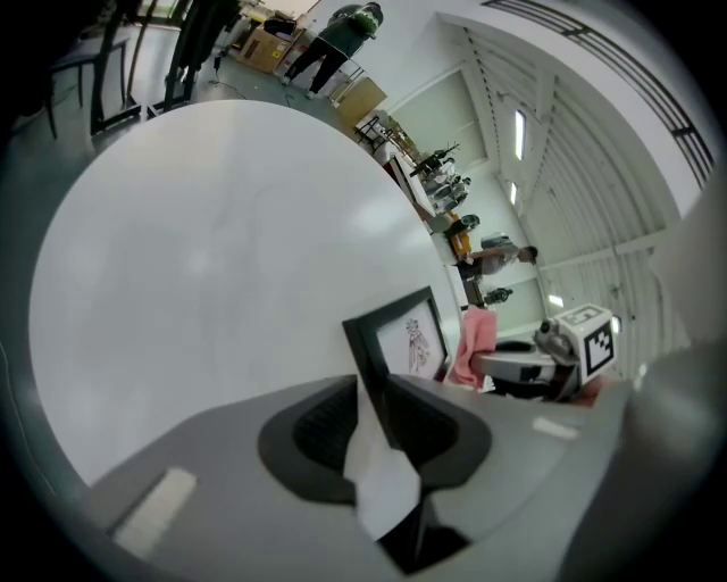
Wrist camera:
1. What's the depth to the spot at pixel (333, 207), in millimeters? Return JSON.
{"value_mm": 166}
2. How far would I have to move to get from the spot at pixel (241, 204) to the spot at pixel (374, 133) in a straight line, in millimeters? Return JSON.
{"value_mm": 4401}
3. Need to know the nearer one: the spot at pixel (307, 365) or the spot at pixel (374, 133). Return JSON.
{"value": "spot at pixel (307, 365)"}
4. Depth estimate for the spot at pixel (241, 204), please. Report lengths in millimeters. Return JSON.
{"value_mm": 95}
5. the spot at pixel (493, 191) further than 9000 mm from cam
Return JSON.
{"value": false}
